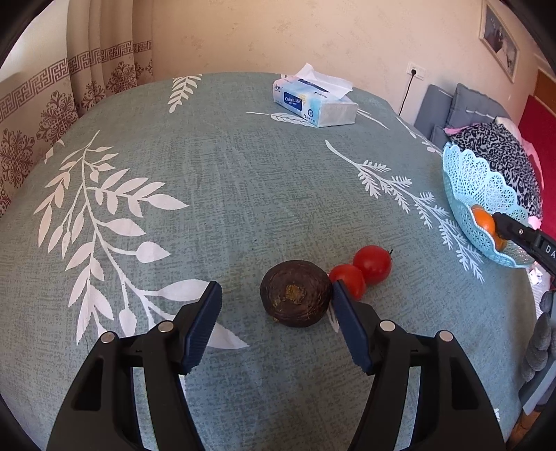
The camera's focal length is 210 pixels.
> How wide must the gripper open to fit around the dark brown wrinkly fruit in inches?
1.6 inches.
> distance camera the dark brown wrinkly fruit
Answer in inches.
4.5 inches.
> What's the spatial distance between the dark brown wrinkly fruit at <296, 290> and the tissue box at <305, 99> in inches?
11.0 inches.
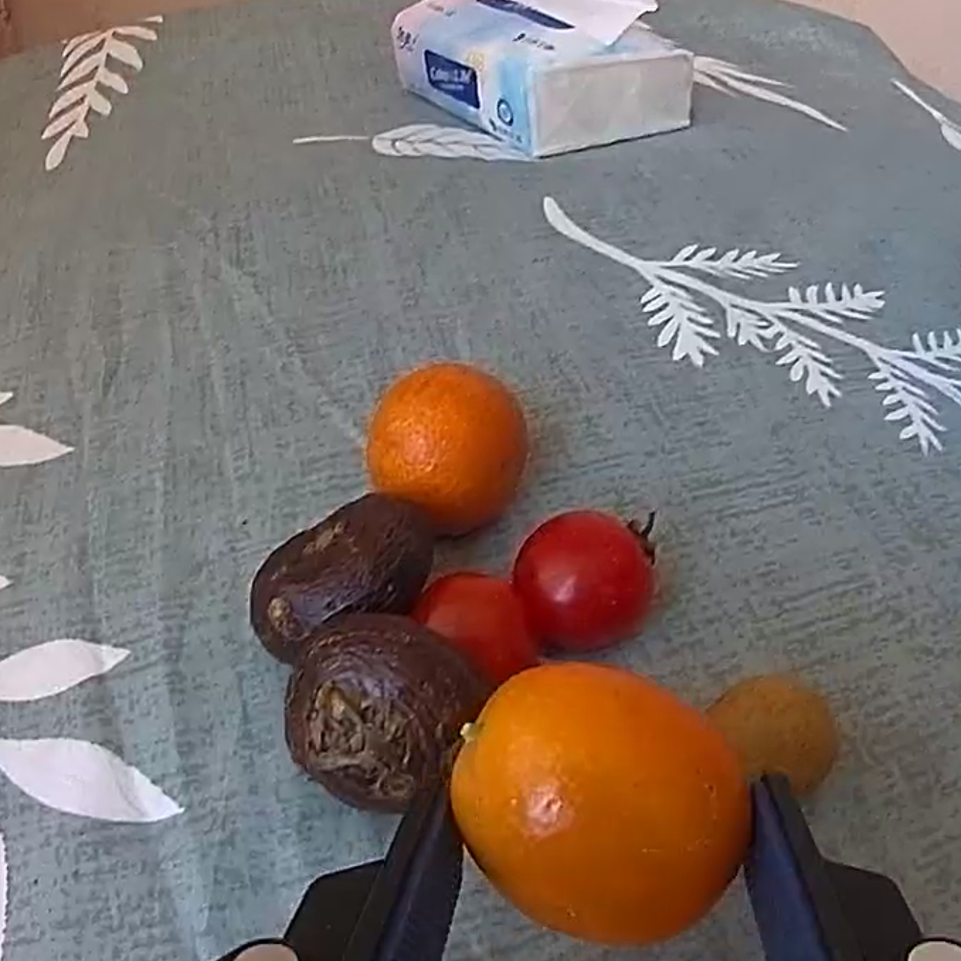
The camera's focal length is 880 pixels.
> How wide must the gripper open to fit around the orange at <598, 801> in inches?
1.5 inches.
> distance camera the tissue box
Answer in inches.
12.4 inches.
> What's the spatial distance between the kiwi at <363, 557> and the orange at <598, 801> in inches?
3.2 inches.
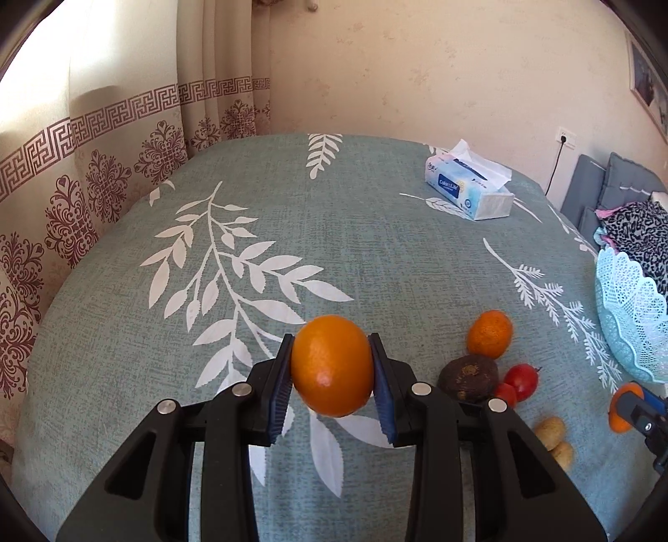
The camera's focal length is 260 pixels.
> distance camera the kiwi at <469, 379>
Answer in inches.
5.2 inches.
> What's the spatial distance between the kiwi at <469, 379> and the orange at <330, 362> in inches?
3.9 inches.
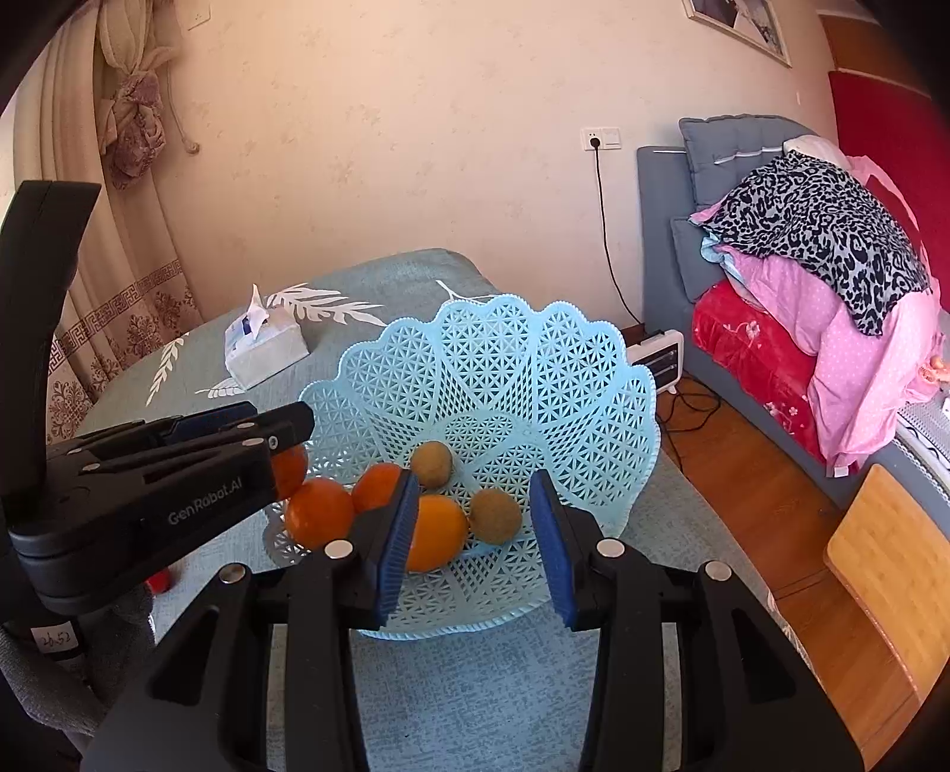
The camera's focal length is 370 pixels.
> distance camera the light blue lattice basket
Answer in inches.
9.5 inches.
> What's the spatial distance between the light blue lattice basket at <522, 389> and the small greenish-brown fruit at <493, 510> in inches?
3.8 inches.
